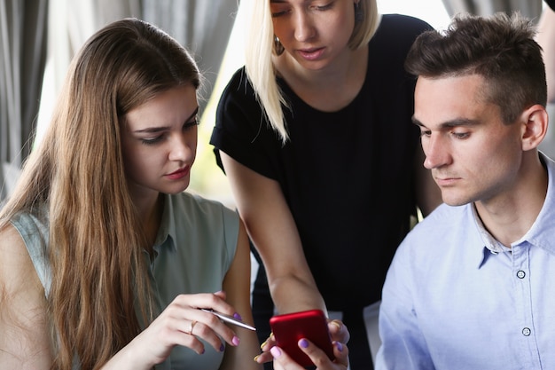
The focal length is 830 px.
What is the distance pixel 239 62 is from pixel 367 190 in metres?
1.65

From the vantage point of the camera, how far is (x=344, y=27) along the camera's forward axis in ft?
6.50

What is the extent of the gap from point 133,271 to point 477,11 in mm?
2119

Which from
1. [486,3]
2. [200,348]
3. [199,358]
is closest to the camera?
[200,348]

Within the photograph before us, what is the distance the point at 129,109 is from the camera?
177 centimetres

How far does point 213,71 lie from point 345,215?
1.52 metres

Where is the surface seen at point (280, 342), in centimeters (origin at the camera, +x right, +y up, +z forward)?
(1, -30, 157)

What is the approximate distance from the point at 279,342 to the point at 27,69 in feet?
8.13

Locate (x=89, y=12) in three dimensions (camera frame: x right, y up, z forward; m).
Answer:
(-0.79, 0.72, 3.50)

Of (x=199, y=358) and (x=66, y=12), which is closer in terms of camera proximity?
(x=199, y=358)

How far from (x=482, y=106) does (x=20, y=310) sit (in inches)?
41.3

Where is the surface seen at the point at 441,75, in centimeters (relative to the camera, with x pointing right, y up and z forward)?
(35, 23, 177)

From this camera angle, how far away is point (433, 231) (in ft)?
6.26

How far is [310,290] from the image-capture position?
2.02m

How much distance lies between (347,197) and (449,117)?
49 centimetres

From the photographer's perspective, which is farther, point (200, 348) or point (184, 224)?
point (184, 224)

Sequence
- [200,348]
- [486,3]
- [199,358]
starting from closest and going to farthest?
[200,348] → [199,358] → [486,3]

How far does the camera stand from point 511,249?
5.74 feet

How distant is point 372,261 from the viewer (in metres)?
2.21

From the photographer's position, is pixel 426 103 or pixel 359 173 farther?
pixel 359 173

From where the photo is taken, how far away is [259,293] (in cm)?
228

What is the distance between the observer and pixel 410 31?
2.19 meters

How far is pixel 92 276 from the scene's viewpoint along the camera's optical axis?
179cm
